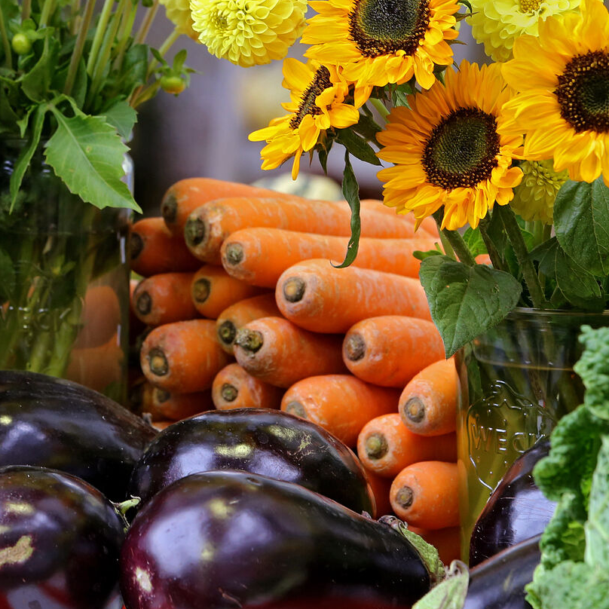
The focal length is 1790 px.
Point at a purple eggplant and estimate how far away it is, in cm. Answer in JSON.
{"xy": [252, 455], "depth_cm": 93.0}
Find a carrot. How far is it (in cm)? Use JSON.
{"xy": [300, 246], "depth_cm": 119.4}
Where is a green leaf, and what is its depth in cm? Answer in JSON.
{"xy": [90, 160], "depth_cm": 106.4}
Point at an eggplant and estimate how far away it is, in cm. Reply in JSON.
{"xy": [26, 435], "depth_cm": 96.9}
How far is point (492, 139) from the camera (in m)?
0.858
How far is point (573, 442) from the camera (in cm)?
75.6
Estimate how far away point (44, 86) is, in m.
1.113
